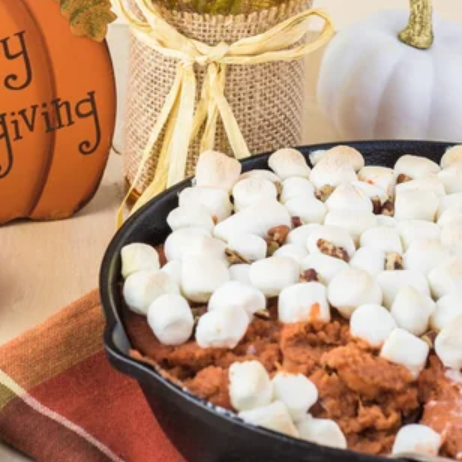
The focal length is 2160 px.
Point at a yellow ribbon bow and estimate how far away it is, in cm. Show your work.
Position in the image: (213, 84)
Endpoints: (117, 222), (303, 12)
Size in pixels = sqrt((303 - 117)^2 + (222 - 12)^2) = 281 px
Real size: about 15.0 cm
Depth = focal length * real size / size in pixels = 2160 * 15.0 / 281 = 115.3 cm
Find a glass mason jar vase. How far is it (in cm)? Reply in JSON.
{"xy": [218, 12], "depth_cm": 114.7}
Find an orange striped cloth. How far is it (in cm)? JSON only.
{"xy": [78, 414], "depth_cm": 104.2}
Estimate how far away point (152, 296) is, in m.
1.00
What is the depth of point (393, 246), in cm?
103.3
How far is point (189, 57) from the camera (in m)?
1.14
